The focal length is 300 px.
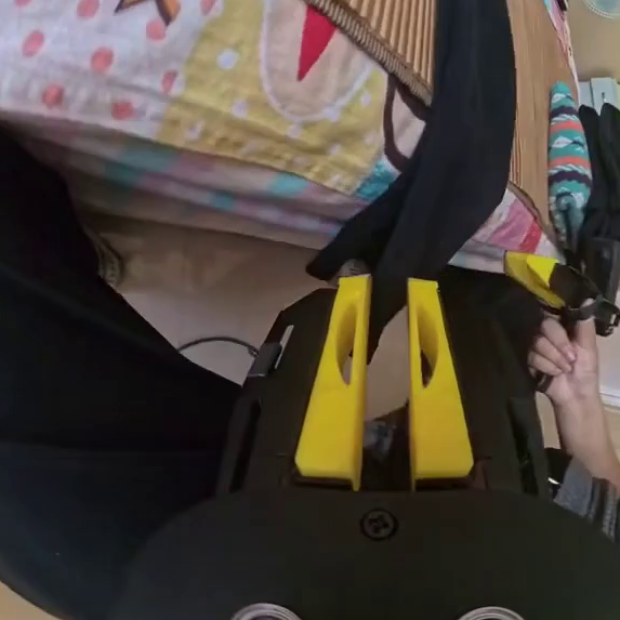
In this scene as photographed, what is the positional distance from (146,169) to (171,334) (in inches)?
30.82

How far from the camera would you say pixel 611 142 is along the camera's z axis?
1.375 feet

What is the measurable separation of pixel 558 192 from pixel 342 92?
67.8cm

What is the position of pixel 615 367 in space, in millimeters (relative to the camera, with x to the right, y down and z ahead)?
(2707, 608, 1804)

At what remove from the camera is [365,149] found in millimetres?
190

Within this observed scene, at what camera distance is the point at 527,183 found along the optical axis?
367 mm

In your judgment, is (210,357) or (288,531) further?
(210,357)

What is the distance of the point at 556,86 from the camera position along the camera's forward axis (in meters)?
0.505

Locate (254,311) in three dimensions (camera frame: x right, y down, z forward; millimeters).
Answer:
(-182, 4, 1015)

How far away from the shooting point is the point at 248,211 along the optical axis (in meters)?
0.266

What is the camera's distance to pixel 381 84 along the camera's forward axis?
0.163 m

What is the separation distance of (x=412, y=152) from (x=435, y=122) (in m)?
0.030

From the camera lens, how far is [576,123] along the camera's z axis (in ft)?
1.548

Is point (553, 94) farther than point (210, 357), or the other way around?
point (210, 357)

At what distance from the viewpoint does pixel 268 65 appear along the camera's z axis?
127 millimetres

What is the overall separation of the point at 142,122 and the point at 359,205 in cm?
17.1

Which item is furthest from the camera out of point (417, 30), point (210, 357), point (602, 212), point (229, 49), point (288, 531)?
point (210, 357)

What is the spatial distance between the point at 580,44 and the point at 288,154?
9.135 feet

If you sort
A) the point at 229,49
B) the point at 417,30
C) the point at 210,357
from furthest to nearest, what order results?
the point at 210,357
the point at 417,30
the point at 229,49

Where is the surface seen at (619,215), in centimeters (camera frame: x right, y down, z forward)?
(70.8, -21.9, 43.7)

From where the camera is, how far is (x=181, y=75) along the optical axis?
112 mm

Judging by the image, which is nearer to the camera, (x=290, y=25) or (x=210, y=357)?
(x=290, y=25)

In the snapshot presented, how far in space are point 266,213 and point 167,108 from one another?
6.13 inches
